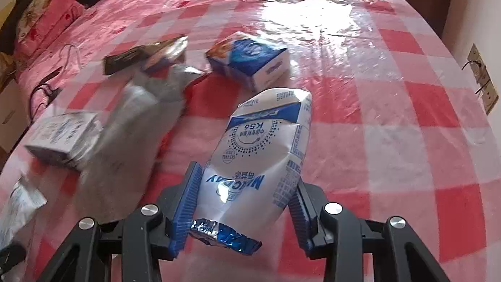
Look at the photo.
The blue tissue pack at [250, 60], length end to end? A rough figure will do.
88 mm

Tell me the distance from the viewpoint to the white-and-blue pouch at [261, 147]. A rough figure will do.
104 mm

